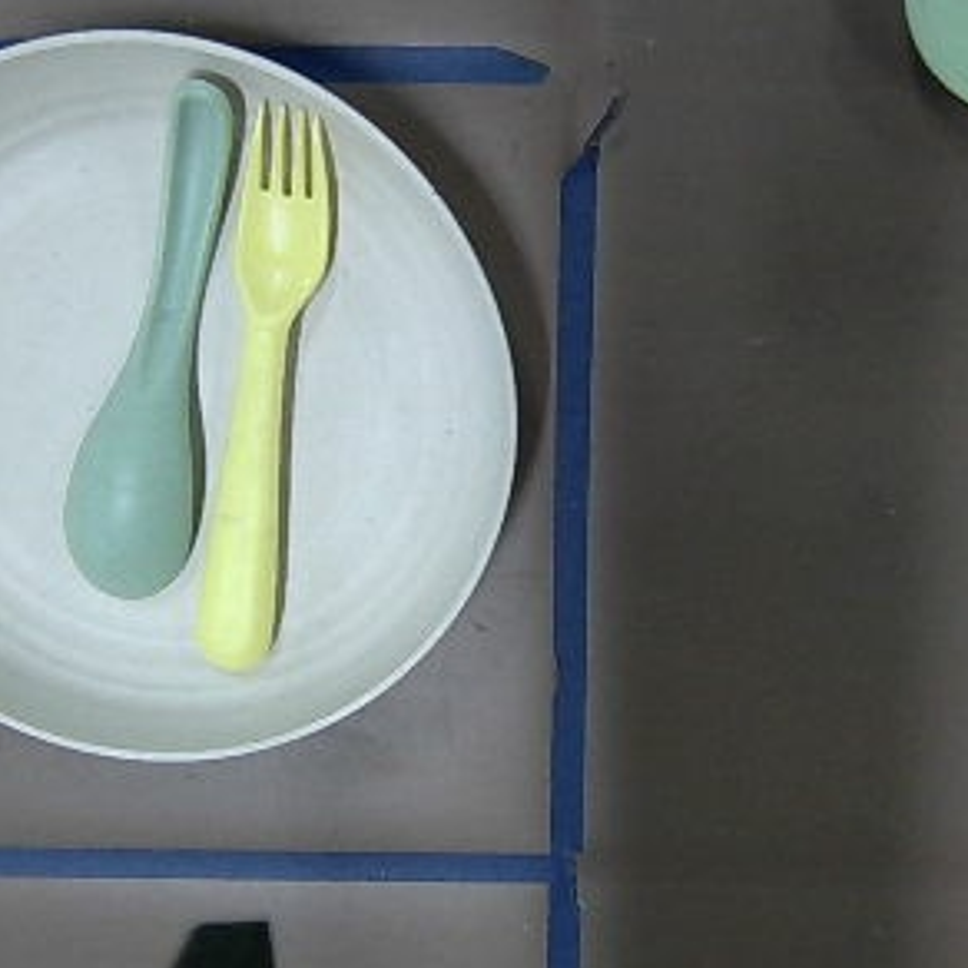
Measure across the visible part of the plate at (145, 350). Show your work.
Physical span ≈ 20.8 cm
Opposite edges: (145, 34), (145, 757)
Span in pixels = 757 - 34 = 723 px
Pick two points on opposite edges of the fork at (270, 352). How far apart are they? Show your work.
Physical span ≈ 16.2 cm
Opposite edges: (233, 671), (298, 111)
Span in pixels = √((298 - 233)² + (671 - 111)²) = 564 px
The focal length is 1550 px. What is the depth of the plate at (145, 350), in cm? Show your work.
Depth = focal length · physical span / span in pixels = 1550 · 20.8 / 723 = 44.6 cm
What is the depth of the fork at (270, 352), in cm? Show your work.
Depth = focal length · physical span / span in pixels = 1550 · 16.2 / 564 = 44.5 cm
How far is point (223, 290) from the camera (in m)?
0.44
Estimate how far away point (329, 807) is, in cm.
48.4
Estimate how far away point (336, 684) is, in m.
0.45
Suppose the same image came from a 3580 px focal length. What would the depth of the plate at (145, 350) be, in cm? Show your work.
Depth = focal length · physical span / span in pixels = 3580 · 20.8 / 723 = 103.0 cm
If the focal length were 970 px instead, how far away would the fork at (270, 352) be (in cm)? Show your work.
Depth = focal length · physical span / span in pixels = 970 · 16.2 / 564 = 27.9 cm
